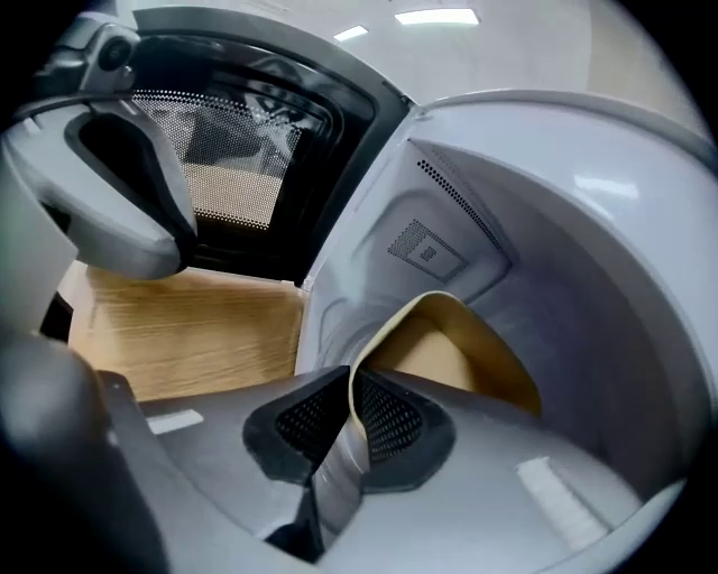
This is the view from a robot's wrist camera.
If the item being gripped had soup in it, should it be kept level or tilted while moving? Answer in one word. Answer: Level
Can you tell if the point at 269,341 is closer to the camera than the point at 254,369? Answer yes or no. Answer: No
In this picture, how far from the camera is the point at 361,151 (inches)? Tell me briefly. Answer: 4.6 inches or so.
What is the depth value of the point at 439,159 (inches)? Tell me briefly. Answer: 4.2 inches, roughly.
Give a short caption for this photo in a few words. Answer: Gripper holding a tan container in a microwave
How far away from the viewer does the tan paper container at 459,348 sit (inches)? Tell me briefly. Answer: Somewhere near 5.6 inches.
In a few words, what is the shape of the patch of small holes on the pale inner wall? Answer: Roughly rectangular
